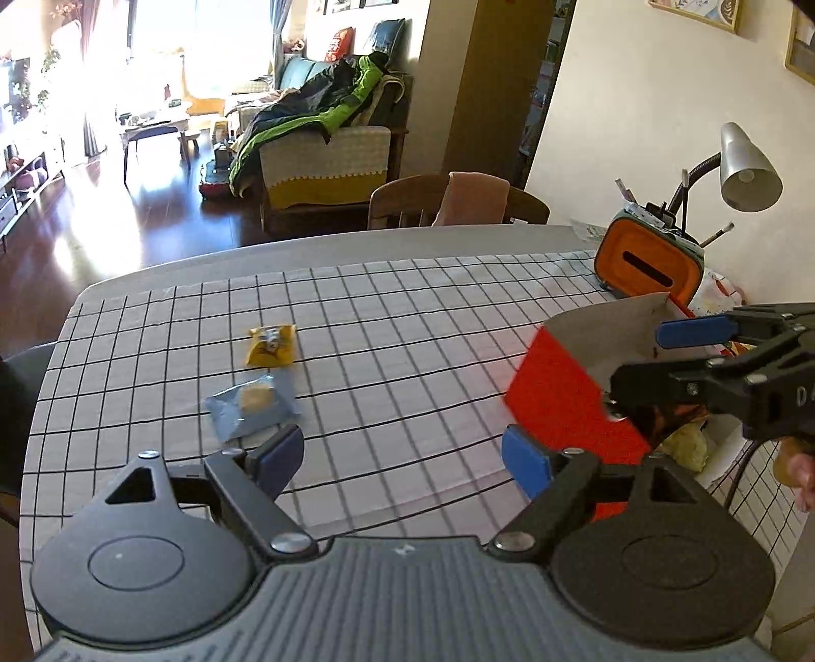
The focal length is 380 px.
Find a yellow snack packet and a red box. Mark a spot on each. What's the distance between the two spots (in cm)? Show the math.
Yellow snack packet: pixel (271, 345), depth ≈ 37.5 cm
Red box: pixel (566, 403), depth ≈ 31.1 cm
Difference in the image plane ≈ 28.2 cm
Depth difference = 37.5 - 31.1 = 6.4 cm
Distance = √(difference in the image plane² + depth difference²) = √(28.2² + 6.4²) = 28.9 cm
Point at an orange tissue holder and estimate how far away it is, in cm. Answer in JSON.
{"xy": [650, 265], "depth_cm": 52.8}
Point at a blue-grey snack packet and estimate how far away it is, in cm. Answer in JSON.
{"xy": [253, 404], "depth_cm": 32.4}
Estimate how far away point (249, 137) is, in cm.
156.5
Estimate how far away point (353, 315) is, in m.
0.46
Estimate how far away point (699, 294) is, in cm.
62.8
